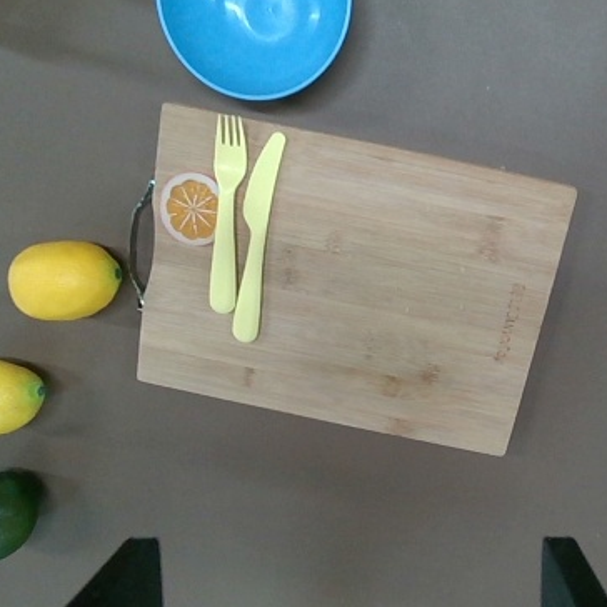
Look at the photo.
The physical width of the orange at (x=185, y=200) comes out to 1.8 inches.
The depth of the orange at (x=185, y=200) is 20.2 inches.
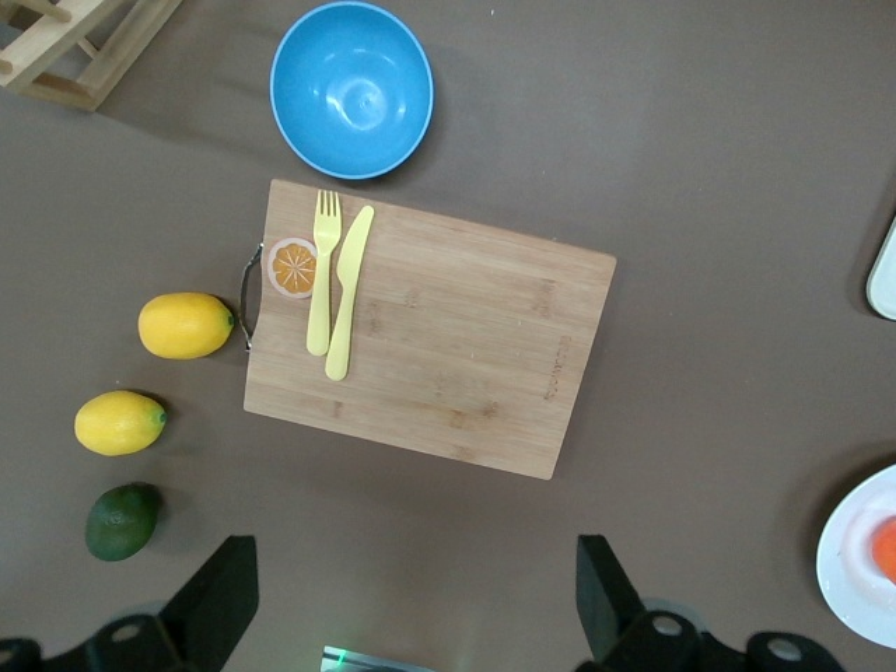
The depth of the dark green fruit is 21.8 inches.
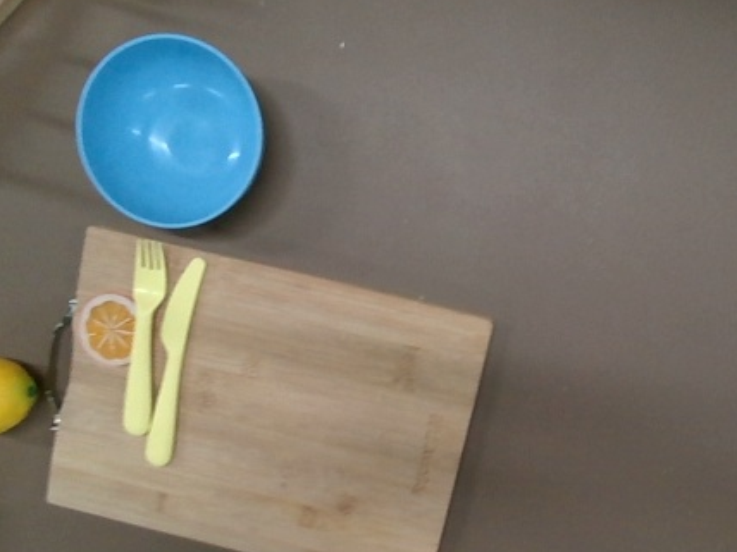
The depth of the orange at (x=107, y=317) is 20.9 inches.
